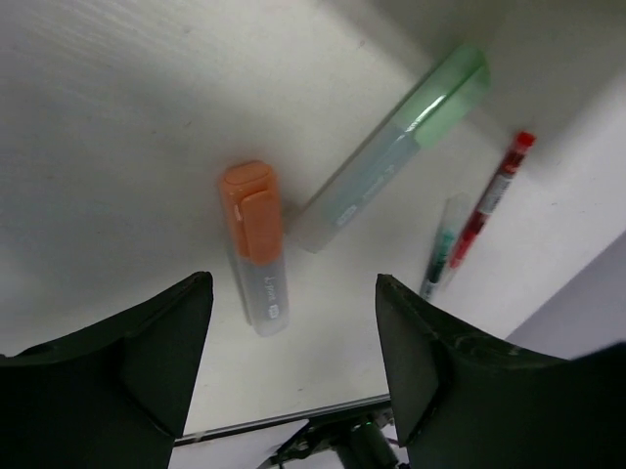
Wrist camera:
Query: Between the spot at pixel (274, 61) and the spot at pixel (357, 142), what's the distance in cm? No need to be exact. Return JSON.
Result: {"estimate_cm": 6}
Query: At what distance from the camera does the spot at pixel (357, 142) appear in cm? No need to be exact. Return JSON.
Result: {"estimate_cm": 18}
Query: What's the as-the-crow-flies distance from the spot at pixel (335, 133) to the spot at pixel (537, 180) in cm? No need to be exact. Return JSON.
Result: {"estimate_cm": 20}
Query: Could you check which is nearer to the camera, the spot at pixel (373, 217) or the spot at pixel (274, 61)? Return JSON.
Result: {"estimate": "spot at pixel (274, 61)"}
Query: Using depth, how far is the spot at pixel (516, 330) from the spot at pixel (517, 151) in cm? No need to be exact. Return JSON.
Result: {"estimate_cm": 47}
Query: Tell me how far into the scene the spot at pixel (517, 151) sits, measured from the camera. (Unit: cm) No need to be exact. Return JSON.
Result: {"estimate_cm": 24}
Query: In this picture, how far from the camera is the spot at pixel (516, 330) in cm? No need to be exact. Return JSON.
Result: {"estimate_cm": 61}
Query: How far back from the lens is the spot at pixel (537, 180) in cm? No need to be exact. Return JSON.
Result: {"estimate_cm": 29}
